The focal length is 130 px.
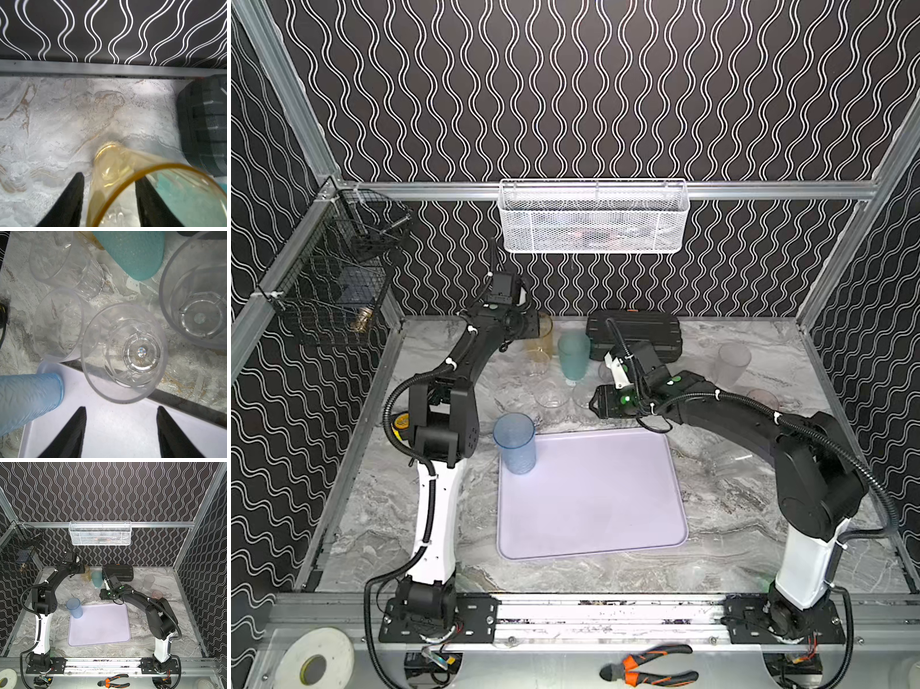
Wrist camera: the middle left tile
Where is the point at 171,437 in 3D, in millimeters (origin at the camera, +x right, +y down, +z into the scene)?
(31, 46, 67)

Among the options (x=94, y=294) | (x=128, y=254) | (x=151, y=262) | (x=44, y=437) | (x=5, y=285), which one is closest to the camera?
(x=128, y=254)

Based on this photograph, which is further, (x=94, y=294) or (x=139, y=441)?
(x=94, y=294)

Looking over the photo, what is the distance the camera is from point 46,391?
0.222 metres

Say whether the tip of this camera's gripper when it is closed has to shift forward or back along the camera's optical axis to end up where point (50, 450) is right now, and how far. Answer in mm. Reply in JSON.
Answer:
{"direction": "back", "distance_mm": 33}

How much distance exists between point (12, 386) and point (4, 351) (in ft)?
0.767

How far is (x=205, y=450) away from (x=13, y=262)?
1.877ft

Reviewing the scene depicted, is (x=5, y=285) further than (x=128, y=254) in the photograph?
Yes

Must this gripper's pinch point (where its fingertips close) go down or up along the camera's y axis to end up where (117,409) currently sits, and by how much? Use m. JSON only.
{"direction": "down", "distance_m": 0.045}

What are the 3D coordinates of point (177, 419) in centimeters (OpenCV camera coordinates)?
(8.3, 9.1, 16.1)

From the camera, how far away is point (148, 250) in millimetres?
140

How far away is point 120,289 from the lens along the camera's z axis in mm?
218

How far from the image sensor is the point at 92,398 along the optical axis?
223 mm

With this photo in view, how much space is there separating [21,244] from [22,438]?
45.7cm

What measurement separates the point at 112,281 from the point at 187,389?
19.9 cm

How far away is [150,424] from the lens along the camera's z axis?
0.176 meters

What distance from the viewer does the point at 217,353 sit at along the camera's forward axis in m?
0.149

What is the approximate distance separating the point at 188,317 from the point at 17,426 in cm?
27.5

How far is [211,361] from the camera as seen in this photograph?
15.1cm

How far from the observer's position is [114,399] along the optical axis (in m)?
0.113

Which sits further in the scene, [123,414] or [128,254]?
[123,414]

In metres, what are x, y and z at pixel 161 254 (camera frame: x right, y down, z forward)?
(0.066, -0.116, 0.168)

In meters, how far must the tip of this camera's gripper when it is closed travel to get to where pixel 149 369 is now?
0.100

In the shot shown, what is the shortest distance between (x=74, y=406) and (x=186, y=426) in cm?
18.2

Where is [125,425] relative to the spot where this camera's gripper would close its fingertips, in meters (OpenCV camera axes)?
(0.012, 0.064, 0.097)

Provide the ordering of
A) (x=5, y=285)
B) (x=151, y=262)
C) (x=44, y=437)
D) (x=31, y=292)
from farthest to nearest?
(x=5, y=285)
(x=31, y=292)
(x=44, y=437)
(x=151, y=262)

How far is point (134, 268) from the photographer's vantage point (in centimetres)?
16.7
